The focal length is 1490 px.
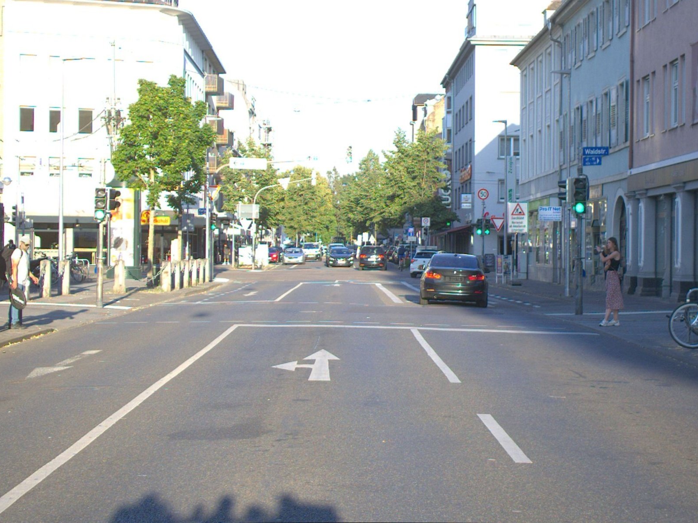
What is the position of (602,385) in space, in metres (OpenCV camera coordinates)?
(2.71, 1.32, 15.99)

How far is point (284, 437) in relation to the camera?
447 inches

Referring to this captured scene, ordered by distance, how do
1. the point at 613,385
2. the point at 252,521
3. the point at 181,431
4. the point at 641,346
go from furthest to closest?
the point at 641,346, the point at 613,385, the point at 181,431, the point at 252,521

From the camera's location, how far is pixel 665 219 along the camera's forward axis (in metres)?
45.3

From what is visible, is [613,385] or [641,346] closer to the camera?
[613,385]

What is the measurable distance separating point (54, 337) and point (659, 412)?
13.3 metres

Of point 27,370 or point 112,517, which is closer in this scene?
point 112,517

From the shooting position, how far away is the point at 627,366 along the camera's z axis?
1863 cm

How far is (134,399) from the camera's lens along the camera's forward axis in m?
14.2

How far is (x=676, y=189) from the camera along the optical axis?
4295cm

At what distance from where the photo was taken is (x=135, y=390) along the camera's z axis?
1514 cm

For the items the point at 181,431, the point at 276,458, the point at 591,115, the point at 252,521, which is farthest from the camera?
the point at 591,115

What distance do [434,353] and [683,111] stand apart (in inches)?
961

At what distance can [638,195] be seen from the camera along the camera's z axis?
48.7 metres

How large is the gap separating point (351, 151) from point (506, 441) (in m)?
61.8

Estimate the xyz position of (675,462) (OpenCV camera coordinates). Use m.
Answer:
(2.29, 1.40, 10.48)

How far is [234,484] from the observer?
30.1 feet

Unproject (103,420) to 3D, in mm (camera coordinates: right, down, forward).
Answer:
(-2049, 1323, 12491)

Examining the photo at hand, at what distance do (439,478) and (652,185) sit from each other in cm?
3738

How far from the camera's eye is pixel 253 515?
8.11 metres

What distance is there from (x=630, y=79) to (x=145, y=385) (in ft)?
123

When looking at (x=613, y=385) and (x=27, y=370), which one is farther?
(x=27, y=370)

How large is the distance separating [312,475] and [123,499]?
1.32 meters
